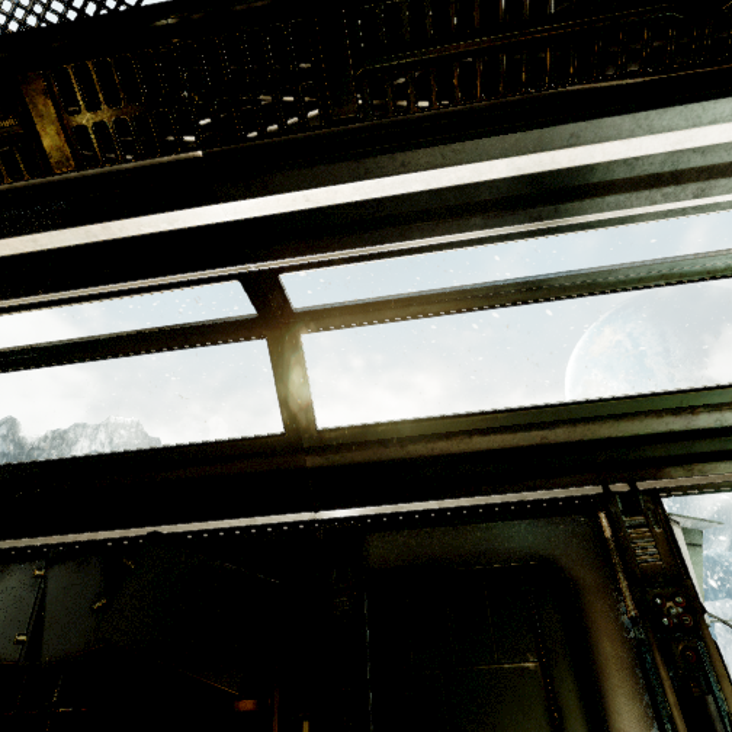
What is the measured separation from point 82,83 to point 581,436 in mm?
2837

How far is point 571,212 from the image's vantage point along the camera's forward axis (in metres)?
2.07

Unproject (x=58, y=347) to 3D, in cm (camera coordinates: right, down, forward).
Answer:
(-177, -10, 270)

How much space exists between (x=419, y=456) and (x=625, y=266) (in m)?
1.49

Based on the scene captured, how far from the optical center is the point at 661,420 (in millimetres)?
2581

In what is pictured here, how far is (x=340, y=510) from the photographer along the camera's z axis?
9.31ft

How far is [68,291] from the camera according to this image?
2325mm

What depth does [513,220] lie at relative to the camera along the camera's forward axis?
209cm

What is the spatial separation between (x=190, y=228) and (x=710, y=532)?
230ft

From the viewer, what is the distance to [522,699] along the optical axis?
7.45 ft

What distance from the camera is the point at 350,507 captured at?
2.83 m

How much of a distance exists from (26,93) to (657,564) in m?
3.50

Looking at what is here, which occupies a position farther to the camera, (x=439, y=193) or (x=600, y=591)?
(x=600, y=591)

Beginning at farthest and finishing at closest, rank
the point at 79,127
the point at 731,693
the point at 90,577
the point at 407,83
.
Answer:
1. the point at 90,577
2. the point at 731,693
3. the point at 79,127
4. the point at 407,83

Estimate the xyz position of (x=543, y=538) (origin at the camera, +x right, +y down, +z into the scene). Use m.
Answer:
(1.03, 1.00, 2.64)

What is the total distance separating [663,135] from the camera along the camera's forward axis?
5.87 ft

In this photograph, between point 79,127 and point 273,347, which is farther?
point 273,347

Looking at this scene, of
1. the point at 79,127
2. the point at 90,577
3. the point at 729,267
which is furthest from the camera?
the point at 90,577

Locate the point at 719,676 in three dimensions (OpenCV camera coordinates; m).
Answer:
(1.61, 1.41, 2.04)

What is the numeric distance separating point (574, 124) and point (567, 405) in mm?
1454

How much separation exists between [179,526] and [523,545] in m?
2.13

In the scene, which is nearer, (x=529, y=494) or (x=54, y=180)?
(x=54, y=180)

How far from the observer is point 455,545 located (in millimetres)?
2686
